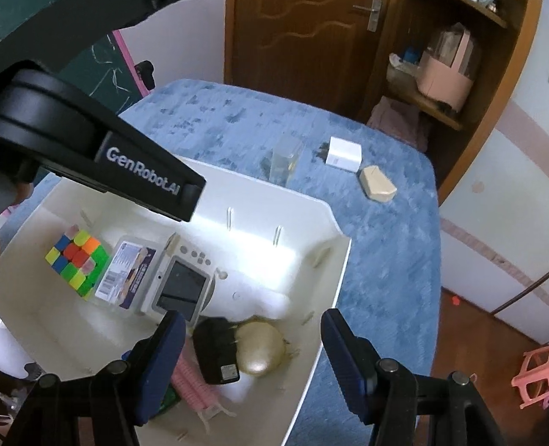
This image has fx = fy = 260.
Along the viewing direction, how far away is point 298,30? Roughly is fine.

110 cm

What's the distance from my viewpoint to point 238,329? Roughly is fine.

22 cm

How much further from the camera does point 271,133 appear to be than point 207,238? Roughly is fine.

15 cm

